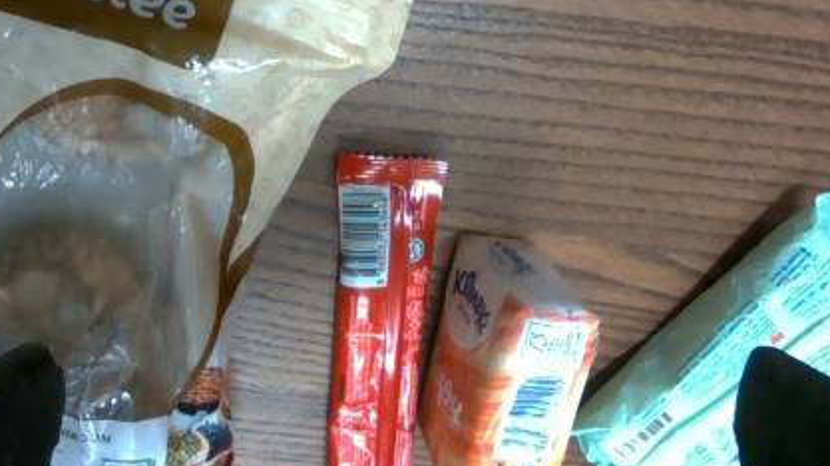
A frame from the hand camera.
If a caption for this image read 'the red stick pack located at (387, 184) is on the right, the teal packet located at (803, 299) is on the left', would the caption contain an error?
Answer: yes
Looking from the camera, on which side of the red stick pack located at (387, 184) would you find the teal packet located at (803, 299), left or right?
Answer: right
